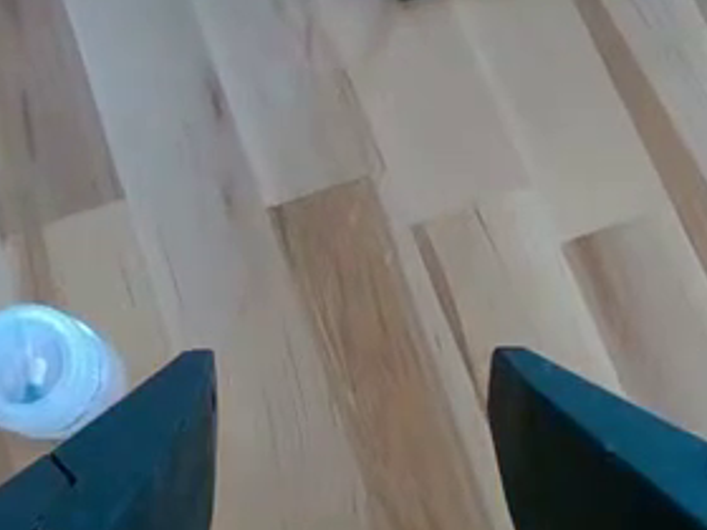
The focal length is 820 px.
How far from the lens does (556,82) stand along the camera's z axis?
0.981 ft

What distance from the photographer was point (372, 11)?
0.980 ft

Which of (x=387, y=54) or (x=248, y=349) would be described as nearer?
(x=248, y=349)

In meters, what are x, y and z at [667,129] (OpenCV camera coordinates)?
(0.112, -0.048, 0.299)

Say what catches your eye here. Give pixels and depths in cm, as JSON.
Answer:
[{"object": "upright white-capped bottle", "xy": [34, 364], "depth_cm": 19.8}]

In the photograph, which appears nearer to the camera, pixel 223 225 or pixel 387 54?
pixel 223 225

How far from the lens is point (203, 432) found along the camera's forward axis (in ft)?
0.291

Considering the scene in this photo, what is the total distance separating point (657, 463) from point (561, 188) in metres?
0.224

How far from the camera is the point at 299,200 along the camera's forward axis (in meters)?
0.279

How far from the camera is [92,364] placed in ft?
0.681

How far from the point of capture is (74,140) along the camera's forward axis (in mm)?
275

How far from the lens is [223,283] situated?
0.884ft

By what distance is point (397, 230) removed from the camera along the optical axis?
0.918 ft

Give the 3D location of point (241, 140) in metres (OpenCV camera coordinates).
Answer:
(-0.039, -0.044, 0.282)

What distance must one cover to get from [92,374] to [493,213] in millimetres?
146

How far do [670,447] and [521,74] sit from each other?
238 millimetres
